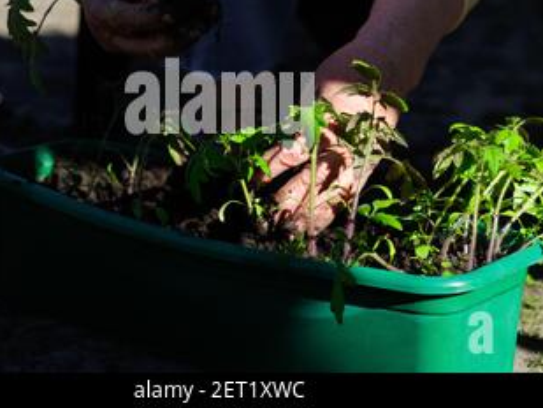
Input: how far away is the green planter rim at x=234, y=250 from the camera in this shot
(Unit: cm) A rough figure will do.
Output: ~168 cm
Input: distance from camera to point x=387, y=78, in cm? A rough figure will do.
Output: ~180 cm
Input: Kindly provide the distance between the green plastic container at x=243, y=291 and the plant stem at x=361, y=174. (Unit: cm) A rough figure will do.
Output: ~15 cm
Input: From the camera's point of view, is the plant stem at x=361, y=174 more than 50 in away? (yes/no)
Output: yes
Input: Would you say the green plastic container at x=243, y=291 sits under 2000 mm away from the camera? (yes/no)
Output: yes
